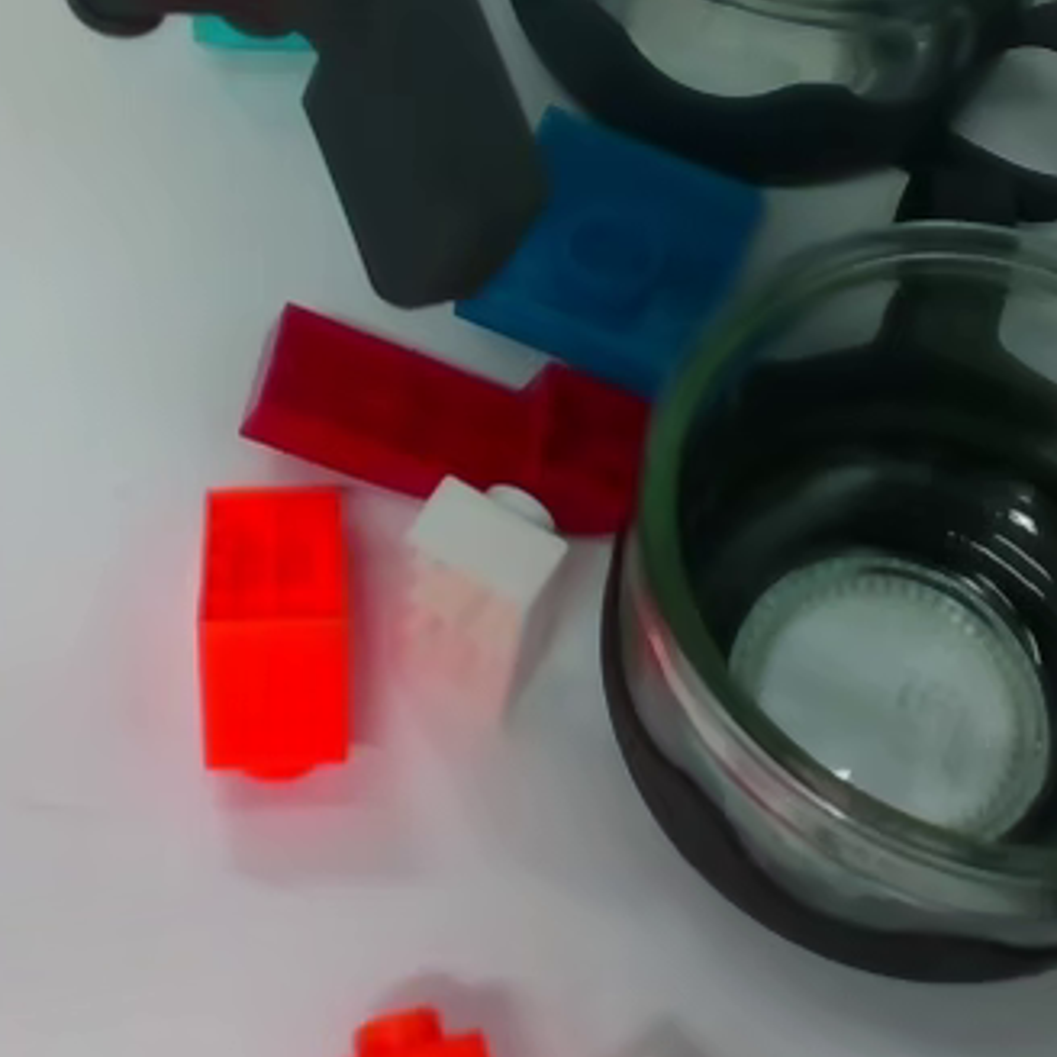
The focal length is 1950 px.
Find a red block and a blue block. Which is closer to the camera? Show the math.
Red block: pixel (272, 626), depth ≈ 21.7 cm
Blue block: pixel (636, 249), depth ≈ 25.9 cm
Compare the depths: 21.7 < 25.9
Answer: red block
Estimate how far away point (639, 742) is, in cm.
21.2
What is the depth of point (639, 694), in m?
0.206
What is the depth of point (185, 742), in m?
0.226
